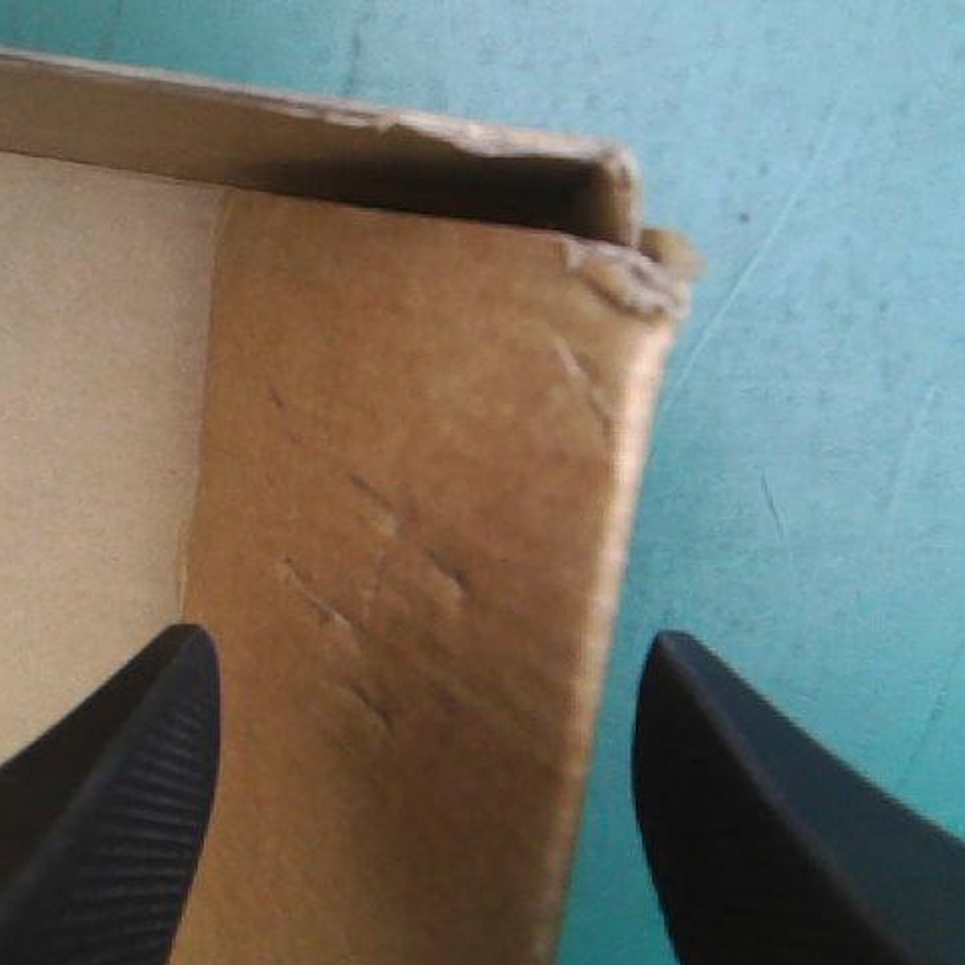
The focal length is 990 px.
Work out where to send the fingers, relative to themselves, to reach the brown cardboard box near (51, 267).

I'd say 70 millimeters to the left, 37 millimeters up and 85 millimeters forward.

